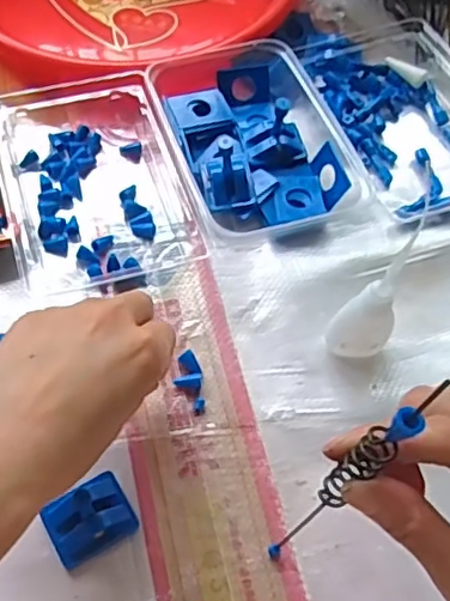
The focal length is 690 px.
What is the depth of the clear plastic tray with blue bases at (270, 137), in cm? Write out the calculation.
Endpoints: (220, 49), (294, 231)
Physical span ≈ 13.9 cm
Span in pixels = √((294 - 220)² + (231 - 49)²) = 196 px
Distance from the camera = focal length · physical span / span in pixels = 690 · 13.9 / 196 = 48.9 cm
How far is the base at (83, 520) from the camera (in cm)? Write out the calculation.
Endpoints: (51, 542), (127, 497)
Physical span ≈ 4.5 cm
Span in pixels = √((127 - 51)² + (542 - 497)²) = 88 px
Distance from the camera = focal length · physical span / span in pixels = 690 · 4.5 / 88 = 35.3 cm
